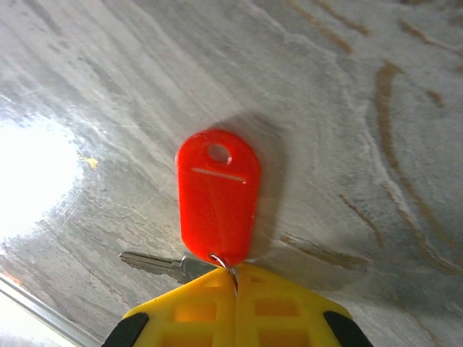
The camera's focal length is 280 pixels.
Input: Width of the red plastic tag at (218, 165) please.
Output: About 22 mm
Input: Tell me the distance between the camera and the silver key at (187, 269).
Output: About 107 mm
